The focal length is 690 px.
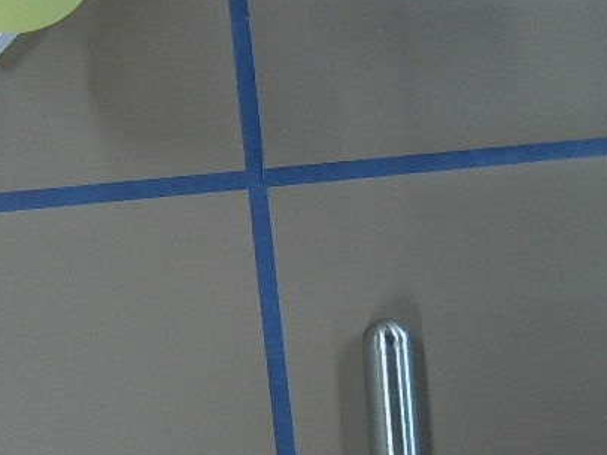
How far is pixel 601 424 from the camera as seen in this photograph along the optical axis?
379mm

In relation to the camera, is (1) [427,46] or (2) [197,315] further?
(1) [427,46]

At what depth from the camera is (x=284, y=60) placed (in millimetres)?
370

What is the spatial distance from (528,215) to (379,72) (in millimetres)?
111

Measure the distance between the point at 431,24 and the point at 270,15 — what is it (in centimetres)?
8.6

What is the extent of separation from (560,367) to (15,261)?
291mm

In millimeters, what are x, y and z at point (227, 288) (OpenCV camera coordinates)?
(-39, 32, 356)

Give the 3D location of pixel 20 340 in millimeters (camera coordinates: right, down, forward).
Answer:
(-143, 57, 339)

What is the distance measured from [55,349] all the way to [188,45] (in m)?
0.17

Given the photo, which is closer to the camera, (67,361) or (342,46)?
(67,361)

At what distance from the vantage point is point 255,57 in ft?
1.21

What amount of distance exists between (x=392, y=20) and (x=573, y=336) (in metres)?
0.20

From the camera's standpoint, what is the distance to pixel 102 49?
0.36 m

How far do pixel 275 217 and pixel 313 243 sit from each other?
0.081 ft

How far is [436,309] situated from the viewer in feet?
1.22

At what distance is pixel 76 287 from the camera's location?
1.133ft

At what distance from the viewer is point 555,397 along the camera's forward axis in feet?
1.24

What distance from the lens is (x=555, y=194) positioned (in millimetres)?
386

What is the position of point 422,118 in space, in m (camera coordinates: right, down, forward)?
(0.063, -0.057, 0.378)

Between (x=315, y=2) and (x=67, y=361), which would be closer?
(x=67, y=361)

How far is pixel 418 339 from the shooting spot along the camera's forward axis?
0.37m
